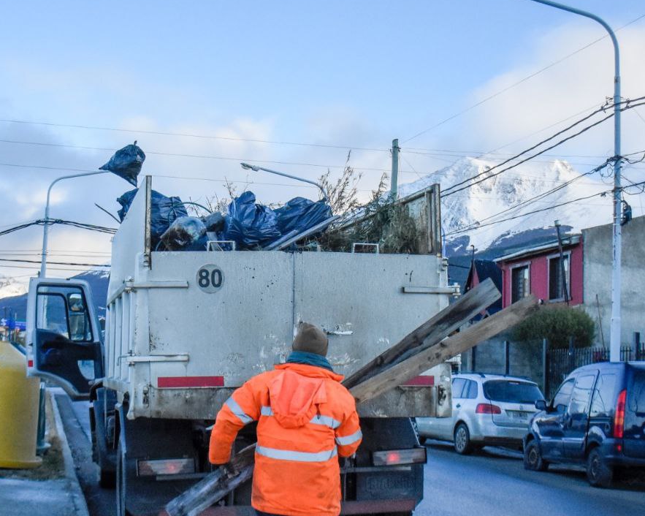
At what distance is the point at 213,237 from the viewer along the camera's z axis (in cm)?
865

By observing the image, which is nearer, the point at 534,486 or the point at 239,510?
the point at 239,510

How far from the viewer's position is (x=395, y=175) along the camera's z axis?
78.5 ft

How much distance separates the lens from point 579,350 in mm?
26168

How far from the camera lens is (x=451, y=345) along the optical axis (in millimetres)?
6212

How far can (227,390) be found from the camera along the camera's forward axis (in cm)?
735

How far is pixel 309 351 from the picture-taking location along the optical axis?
546 centimetres

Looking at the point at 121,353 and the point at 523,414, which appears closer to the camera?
the point at 121,353

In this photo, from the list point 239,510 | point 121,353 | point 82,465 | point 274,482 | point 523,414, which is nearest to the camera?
point 274,482

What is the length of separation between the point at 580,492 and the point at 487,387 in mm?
5672

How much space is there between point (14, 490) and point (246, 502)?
4441mm

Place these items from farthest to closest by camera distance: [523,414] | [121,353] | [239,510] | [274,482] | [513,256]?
[513,256] → [523,414] → [121,353] → [239,510] → [274,482]

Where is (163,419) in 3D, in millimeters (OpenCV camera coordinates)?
(-1187, 1206, 7577)

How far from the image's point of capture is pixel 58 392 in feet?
152

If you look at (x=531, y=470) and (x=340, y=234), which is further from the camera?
(x=531, y=470)

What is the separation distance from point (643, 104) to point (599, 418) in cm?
738

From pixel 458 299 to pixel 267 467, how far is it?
202 cm

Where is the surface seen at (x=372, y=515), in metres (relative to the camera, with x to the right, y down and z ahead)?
(0.42, 2.16, 8.45)

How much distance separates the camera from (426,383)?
7719 millimetres

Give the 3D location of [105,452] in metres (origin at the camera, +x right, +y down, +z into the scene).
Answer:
(-2.28, 2.05, 10.66)

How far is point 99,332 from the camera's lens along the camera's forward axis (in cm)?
1255

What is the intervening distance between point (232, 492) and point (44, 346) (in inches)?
231

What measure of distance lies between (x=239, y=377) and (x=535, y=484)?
23.5 ft
